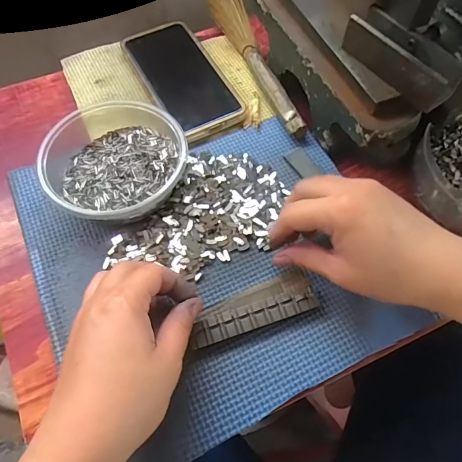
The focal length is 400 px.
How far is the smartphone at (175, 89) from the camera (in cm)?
40.6
